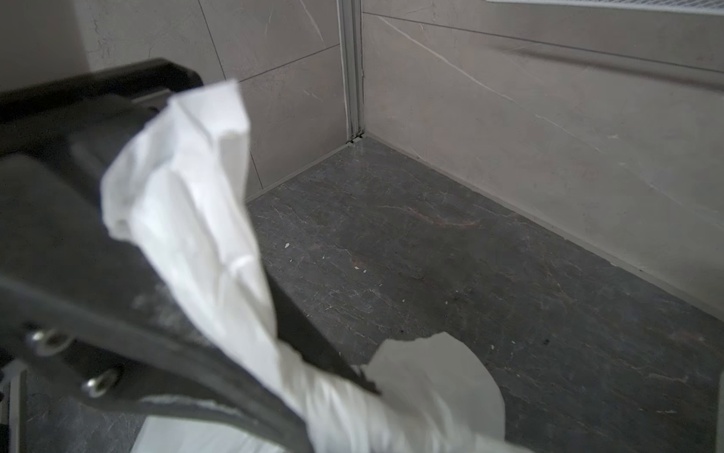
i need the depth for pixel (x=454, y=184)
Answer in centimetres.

Looks like 56.4 centimetres.

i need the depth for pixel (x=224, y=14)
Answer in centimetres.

Looks like 46.5 centimetres.

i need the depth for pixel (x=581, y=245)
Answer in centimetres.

Looks like 45.0 centimetres.

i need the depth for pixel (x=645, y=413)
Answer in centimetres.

Looks like 30.4 centimetres.

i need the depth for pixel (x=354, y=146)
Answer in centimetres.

Looks like 67.8 centimetres.

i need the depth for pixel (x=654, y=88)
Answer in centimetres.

Looks like 34.1 centimetres.

